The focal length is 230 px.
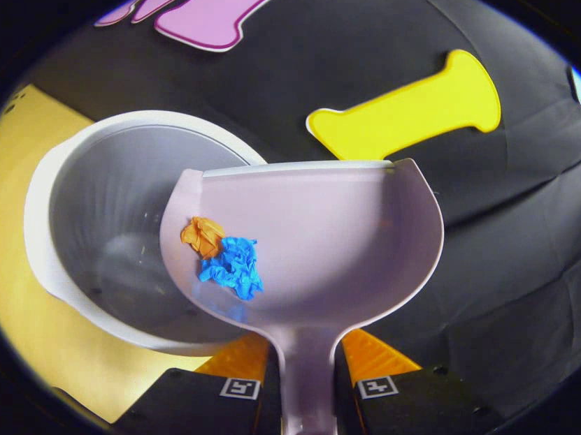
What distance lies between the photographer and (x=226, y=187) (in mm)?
184

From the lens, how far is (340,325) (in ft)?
0.37

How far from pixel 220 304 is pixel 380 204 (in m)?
0.14

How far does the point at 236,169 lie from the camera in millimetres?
185

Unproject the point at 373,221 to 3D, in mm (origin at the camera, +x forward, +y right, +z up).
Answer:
(166, 64, -3)

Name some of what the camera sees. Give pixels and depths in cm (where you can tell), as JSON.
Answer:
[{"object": "orange paper scrap", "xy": [202, 236], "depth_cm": 16.5}, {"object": "pale lilac dustpan", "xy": [338, 242], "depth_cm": 16.4}, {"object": "blue paper scrap", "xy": [233, 268], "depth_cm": 15.5}, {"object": "open white garbage bin", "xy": [94, 235]}]

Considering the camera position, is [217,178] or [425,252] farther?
[217,178]

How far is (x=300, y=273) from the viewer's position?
15.9 centimetres

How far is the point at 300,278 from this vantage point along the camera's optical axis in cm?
15.8

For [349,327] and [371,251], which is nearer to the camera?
[349,327]

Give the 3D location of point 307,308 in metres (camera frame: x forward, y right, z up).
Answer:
(0.143, 0.011, -0.072)

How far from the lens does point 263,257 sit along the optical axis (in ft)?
0.55

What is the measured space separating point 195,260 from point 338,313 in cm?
11.2

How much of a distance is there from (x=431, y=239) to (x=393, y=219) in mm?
40

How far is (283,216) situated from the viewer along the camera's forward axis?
17.4 cm

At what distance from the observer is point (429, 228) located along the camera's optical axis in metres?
0.13
